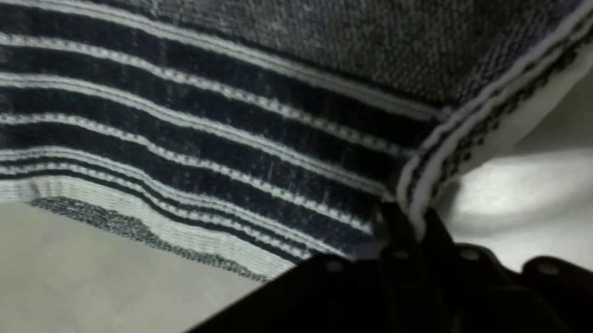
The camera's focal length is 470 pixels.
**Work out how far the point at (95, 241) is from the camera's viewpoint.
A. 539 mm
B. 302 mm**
B. 302 mm

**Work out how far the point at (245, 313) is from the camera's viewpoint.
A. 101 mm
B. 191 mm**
A. 101 mm

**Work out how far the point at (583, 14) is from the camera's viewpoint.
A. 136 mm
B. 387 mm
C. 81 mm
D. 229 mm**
A. 136 mm

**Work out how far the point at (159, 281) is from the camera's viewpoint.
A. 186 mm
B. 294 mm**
B. 294 mm

